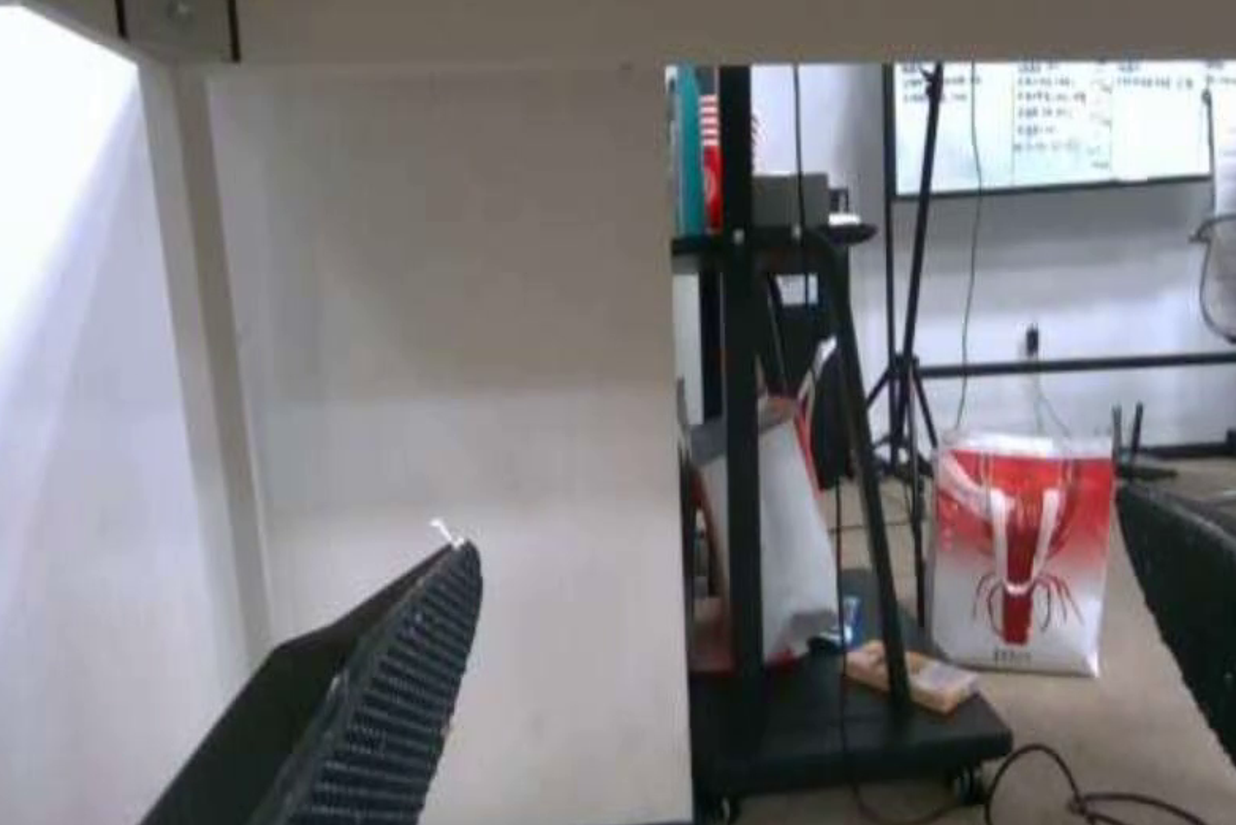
In reality, the bag @ x=1023, y=507 is 0.3 m wide.
The z-distance from the camera to the bag @ x=1023, y=507 is 1.3 m.
